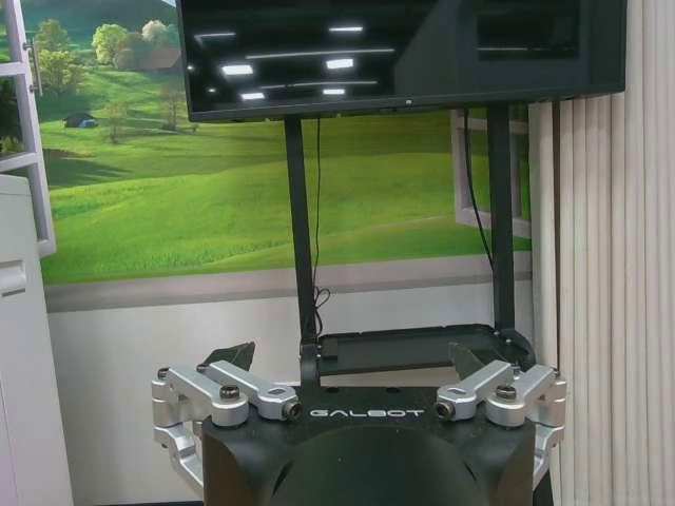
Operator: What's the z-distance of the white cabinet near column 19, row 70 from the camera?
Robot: Approx. 116.8 centimeters.
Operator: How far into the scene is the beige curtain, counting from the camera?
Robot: Approx. 102.1 centimeters.
